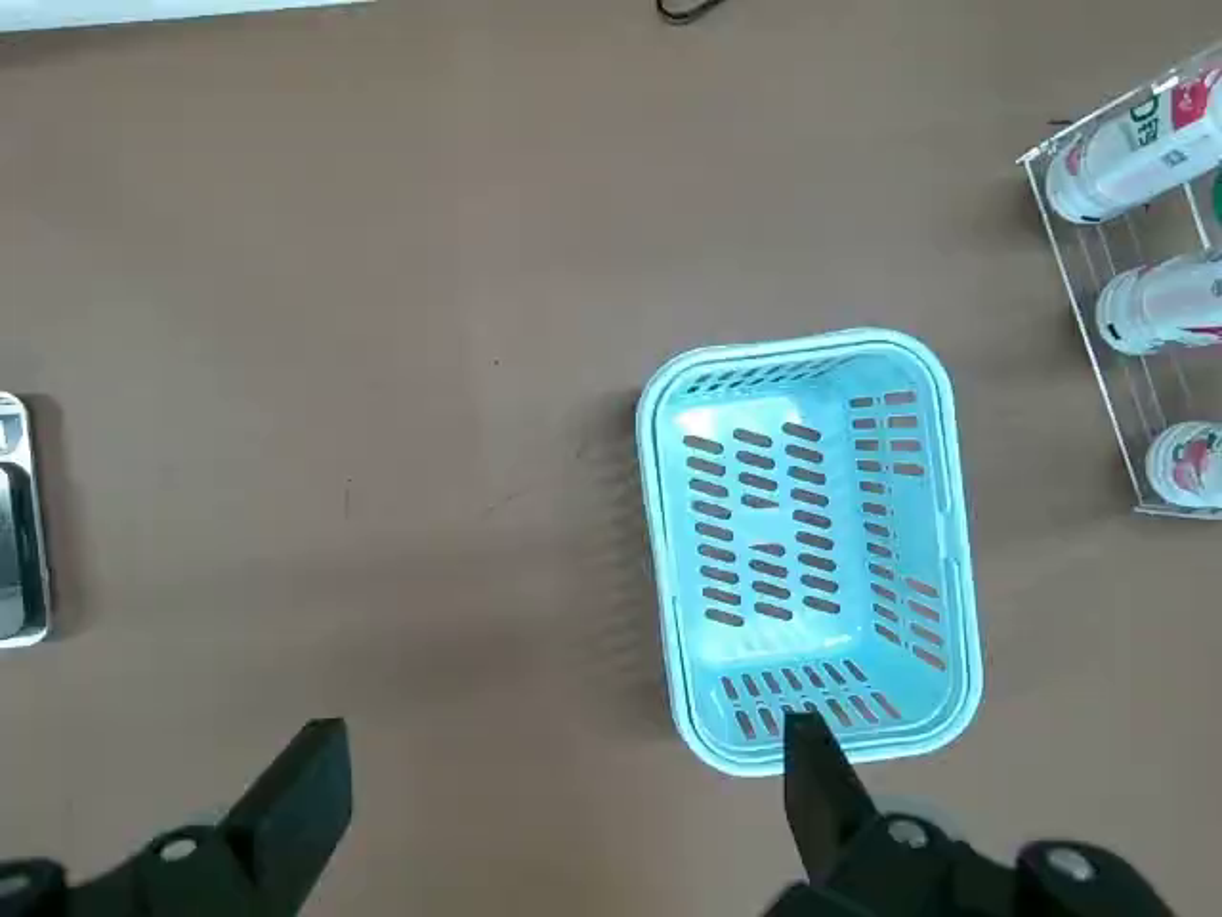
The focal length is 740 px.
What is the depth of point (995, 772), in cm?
62.2
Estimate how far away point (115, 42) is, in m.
0.591
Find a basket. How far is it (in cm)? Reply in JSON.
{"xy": [804, 472], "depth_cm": 60.7}
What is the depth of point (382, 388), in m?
0.603
